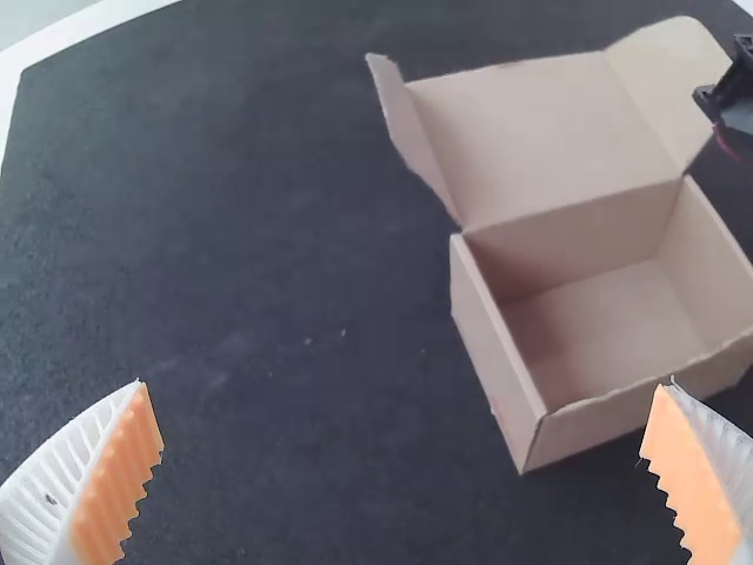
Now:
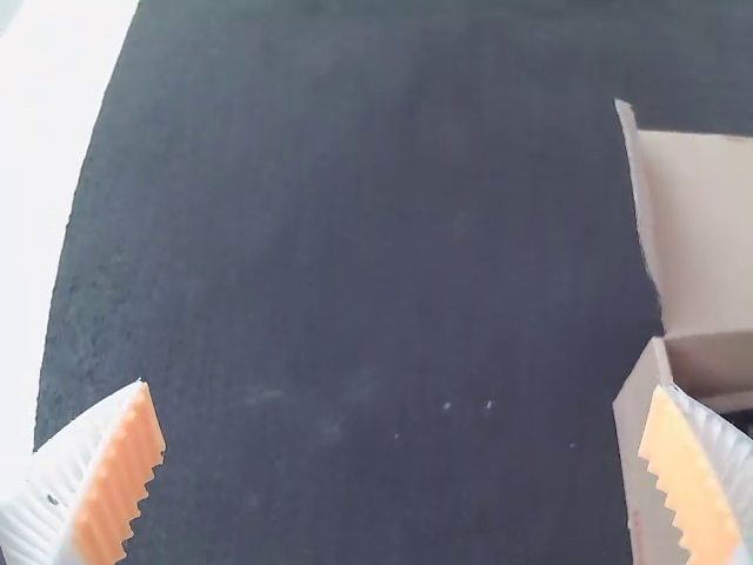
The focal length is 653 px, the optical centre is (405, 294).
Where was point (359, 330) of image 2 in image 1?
[229, 298]
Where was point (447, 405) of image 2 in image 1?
[308, 340]
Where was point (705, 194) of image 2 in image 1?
[485, 116]
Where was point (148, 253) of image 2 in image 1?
[58, 278]
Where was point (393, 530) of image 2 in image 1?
[280, 449]
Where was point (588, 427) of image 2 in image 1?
[433, 335]
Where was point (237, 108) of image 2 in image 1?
[112, 150]
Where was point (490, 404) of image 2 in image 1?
[344, 332]
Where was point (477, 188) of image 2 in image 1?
[311, 168]
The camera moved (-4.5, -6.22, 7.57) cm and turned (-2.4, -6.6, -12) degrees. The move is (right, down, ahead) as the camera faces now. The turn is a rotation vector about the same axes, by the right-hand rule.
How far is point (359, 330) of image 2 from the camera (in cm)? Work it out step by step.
Match in image 1: (229, 298)
Lens distortion: small
Corrected for the turn = (229, 298) rotated by (2.4, 6.6, 12) degrees = (313, 243)
Disparity in y = 243 - 330 = -87 px
Pixels from centre = 243 - 294 = -51 px
Depth = (focal length * move down - pixels from centre * move ahead) / disparity = (653 * (-6.22) - (-51) * 7.57) / (-87) = (-4061.66 - (-386.07)) / (-87) = -3675.59 / (-87) = 42.2 cm
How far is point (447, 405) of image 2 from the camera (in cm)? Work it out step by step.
Match in image 1: (308, 340)
Lens distortion: small
Corrected for the turn = (308, 340) rotated by (2.4, 6.6, 12) degrees = (379, 299)
Disparity in y = 299 - 405 = -106 px
Pixels from centre = 299 - 294 = 5 px
Depth = (focal length * move down - pixels from centre * move ahead) / disparity = (653 * (-6.22) - 5 * 7.57) / (-106) = (-4061.66 - 37.85) / (-106) = -4099.51 / (-106) = 38.7 cm
